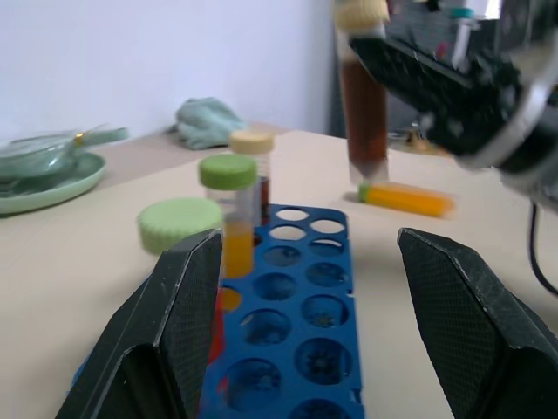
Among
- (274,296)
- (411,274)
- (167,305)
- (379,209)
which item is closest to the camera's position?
(167,305)

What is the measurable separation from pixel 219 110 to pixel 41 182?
1.125 feet

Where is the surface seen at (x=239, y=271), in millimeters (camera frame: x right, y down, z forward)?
(-26, 38, 224)

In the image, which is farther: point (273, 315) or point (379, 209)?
point (379, 209)

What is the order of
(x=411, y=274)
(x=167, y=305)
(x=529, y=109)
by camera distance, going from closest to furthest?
(x=167, y=305)
(x=411, y=274)
(x=529, y=109)

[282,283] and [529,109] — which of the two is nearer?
[529,109]

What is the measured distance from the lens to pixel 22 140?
0.498 metres

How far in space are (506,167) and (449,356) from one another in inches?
6.75

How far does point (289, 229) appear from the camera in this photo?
0.311m

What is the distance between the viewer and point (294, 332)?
0.181m

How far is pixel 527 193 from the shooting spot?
0.696 feet

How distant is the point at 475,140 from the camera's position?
0.195 m

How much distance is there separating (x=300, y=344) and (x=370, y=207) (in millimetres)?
276

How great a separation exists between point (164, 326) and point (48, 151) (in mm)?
445

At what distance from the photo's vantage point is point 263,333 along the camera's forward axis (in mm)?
190

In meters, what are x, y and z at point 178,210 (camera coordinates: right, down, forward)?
(-0.042, -0.001, 0.144)

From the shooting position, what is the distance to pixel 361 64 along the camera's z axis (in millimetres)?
206

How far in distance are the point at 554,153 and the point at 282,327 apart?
0.590 feet

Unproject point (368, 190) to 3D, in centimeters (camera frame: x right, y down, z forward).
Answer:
(11.0, -2.8, 42.5)

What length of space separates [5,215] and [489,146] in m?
0.477

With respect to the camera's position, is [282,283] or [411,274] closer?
[411,274]

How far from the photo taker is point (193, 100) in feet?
2.182

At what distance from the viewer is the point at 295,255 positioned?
10.01 inches
